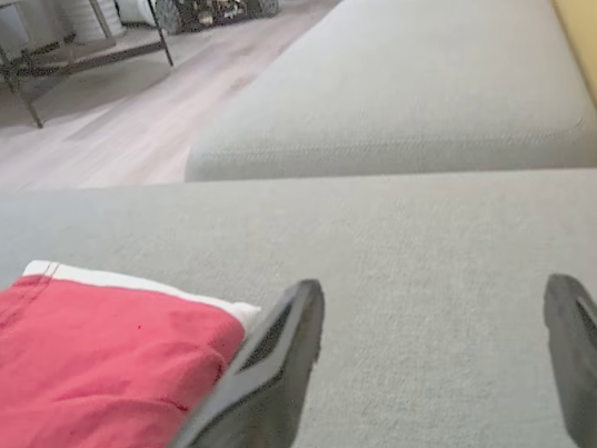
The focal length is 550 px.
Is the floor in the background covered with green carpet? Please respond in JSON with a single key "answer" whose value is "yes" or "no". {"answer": "no"}
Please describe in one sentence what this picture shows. The picture shows a red cloth item with a white edge lying on a grey upholstered surface beside two dark gripper fingers, with another grey cushioned section, a light wood-look floor and dark metal furniture legs in the background.
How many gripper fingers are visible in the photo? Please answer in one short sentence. Two gripper fingers are visible.
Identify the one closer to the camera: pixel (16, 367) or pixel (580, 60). pixel (16, 367)
